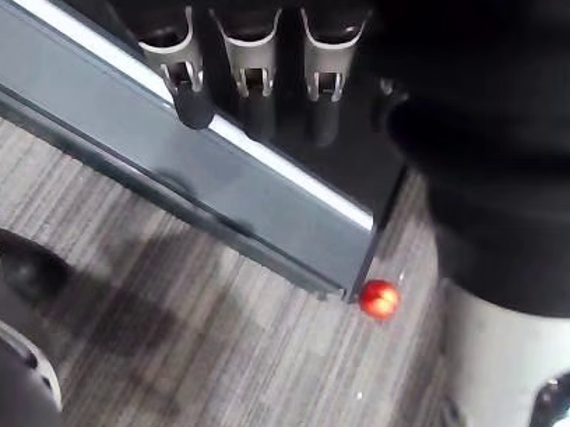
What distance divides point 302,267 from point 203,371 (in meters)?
0.206

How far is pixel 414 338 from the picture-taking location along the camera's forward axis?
2.197 feet

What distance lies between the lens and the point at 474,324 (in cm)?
9.4

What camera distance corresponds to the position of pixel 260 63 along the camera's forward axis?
14.0 cm

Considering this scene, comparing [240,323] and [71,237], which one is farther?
[240,323]

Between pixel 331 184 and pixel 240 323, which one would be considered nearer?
pixel 331 184

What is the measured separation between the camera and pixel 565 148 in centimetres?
6.4

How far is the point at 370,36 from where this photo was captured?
0.243 ft

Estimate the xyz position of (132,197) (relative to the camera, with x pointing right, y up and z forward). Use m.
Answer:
(-0.195, 0.020, 0.558)

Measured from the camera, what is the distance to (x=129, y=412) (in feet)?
1.692

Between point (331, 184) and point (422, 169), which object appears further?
point (331, 184)

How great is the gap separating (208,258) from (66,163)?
0.208 m

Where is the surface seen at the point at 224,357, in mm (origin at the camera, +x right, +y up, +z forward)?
(-80, -193, 562)

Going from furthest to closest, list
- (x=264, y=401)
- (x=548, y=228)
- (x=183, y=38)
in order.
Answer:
(x=264, y=401), (x=183, y=38), (x=548, y=228)

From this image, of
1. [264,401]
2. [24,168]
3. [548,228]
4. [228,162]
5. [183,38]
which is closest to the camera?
[548,228]

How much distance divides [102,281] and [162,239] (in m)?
0.087

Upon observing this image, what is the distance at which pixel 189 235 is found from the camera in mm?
574

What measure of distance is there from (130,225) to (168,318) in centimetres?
12.9

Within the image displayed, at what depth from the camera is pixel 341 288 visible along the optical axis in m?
0.489

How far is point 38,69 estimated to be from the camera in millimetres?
418

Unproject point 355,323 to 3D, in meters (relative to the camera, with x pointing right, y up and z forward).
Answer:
(0.109, -0.168, 0.637)

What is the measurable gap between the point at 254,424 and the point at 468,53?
1.935 feet

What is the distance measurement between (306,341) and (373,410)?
0.508ft
